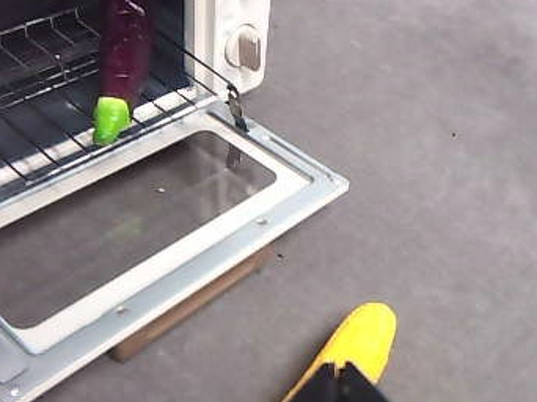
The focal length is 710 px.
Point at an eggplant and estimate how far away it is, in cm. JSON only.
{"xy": [127, 36], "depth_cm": 54.6}
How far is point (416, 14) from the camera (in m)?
0.862
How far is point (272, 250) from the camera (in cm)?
55.6
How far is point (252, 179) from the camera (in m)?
0.609
